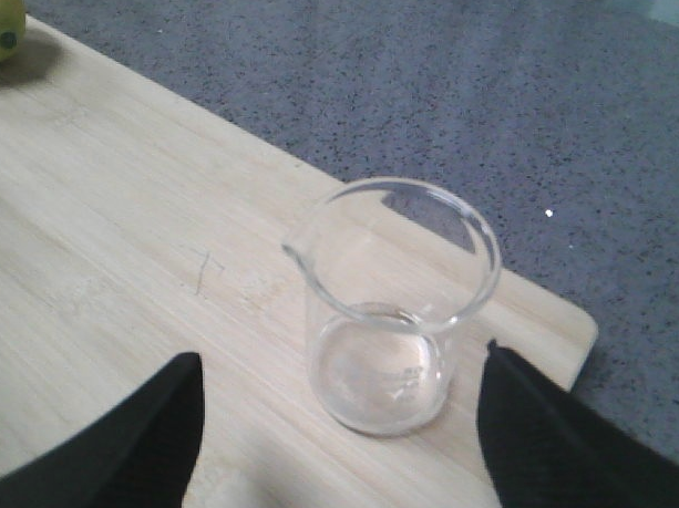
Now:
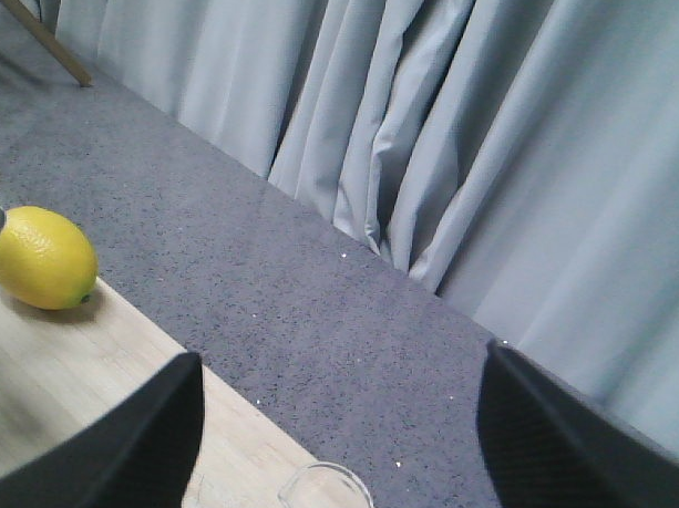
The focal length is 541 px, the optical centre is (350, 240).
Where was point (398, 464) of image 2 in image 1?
[548, 213]
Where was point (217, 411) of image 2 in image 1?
[233, 167]
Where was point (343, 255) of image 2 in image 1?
out of view
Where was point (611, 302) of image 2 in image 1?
out of view
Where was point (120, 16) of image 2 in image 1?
out of view
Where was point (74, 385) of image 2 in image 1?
[7, 158]
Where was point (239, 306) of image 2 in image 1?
[274, 47]
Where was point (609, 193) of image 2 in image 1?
out of view
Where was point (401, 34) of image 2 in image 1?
out of view
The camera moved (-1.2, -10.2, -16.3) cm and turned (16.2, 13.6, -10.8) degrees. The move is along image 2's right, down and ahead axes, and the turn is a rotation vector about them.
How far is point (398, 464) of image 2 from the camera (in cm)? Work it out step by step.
Same point in image 1: (548, 213)
Lens distortion: small
With the camera's turn undone = (548, 213) rotated by (-16.2, -13.6, 10.8) degrees = (403, 391)
Parallax in y = 391 - 464 = -73 px
Pixels from centre = 391 - 240 = 151 px
Depth = (focal length * move down - pixels from centre * move ahead) / parallax = (541 * (-10.2) - 151 * (-16.3)) / (-73) = (-5518.2 - (-2461.3)) / (-73) = -3056.9 / (-73) = 41.9 cm
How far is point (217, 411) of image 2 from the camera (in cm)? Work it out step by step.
Same point in image 1: (233, 167)
Lens distortion: small
With the camera's turn undone = (233, 167) rotated by (-16.2, -13.6, 10.8) degrees = (92, 286)
Parallax in x = 92 - 217 = -125 px
Pixels from centre = 92 - 350 = -258 px
Depth = (focal length * move right - pixels from centre * move ahead) / parallax = (541 * (-1.2) - (-258) * (-16.3)) / (-125) = (-649.2 - 4205.4) / (-125) = -4854.6 / (-125) = 38.8 cm
